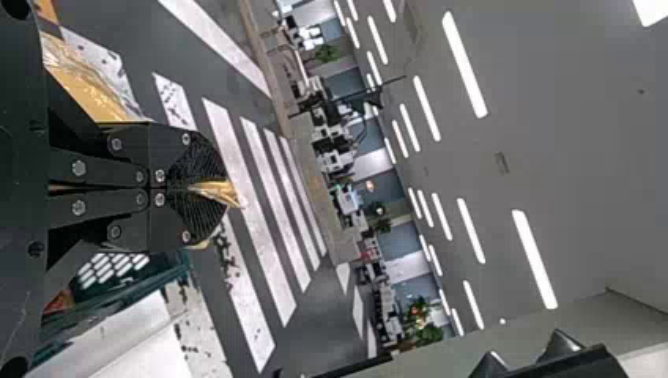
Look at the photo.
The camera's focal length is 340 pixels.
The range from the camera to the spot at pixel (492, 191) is 457.8 centimetres.
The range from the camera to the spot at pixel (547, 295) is 390.7 centimetres.
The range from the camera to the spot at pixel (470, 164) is 511.2 centimetres.
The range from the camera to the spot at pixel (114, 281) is 43.2 centimetres.
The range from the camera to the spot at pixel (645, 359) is 197.5 centimetres.
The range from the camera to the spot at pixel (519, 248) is 436.4 centimetres.
